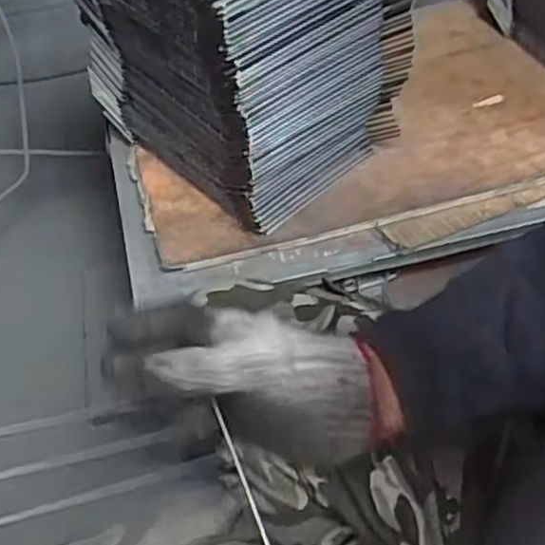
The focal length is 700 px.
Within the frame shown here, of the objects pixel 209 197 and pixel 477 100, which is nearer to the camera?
pixel 209 197

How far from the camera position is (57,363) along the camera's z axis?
1.302 meters

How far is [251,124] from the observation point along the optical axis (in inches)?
24.58

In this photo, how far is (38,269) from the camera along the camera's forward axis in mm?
1307

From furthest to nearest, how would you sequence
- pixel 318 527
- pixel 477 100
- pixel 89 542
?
pixel 89 542, pixel 477 100, pixel 318 527

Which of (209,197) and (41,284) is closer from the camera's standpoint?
(209,197)

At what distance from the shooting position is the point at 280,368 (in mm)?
409

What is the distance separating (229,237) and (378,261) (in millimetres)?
159

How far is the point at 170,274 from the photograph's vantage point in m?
0.726

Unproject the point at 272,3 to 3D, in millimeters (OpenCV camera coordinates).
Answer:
(0, -226, 565)

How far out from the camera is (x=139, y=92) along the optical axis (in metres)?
0.762

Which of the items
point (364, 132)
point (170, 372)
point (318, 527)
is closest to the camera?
point (170, 372)

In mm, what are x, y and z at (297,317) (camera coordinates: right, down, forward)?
(21, 38, 626)

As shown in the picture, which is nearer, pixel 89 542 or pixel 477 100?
pixel 477 100

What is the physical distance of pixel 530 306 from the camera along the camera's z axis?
45.0cm

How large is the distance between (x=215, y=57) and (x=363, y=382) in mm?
289

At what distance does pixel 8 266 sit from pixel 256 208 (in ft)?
2.448

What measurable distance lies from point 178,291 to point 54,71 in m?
1.160

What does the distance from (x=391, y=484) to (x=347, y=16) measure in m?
0.408

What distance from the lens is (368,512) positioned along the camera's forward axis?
600mm

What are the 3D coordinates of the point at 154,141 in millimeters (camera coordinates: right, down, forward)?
(-140, -155, 807)

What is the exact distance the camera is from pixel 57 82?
5.540 ft

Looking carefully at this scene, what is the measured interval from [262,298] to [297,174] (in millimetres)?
167
